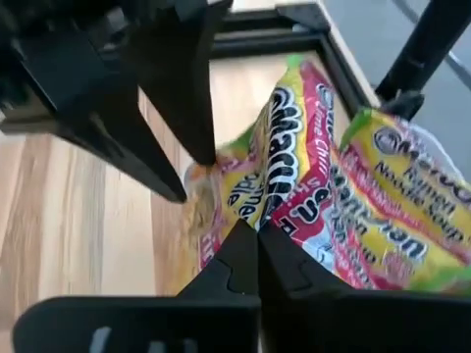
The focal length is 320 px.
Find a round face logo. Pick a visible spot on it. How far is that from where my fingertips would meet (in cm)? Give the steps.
Where the fingertips would meet: at (249, 232), depth ≈ 10.9 cm
Round face logo: at (387, 137), depth ≈ 22.4 cm
Ahead = object depth - fingertip depth = 22.4 - 10.9 = 11.5 cm
Right of the fingertips ≈ 10.9 cm
Down from the fingertips ≈ -4.8 cm
Straight-line distance = √(ahead² + right² + down²) = √(11.5² + 10.9² + (-4.8)²) = 16.6 cm
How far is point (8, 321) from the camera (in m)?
0.247
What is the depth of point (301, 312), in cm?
5.5
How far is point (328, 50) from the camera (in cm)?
40.0
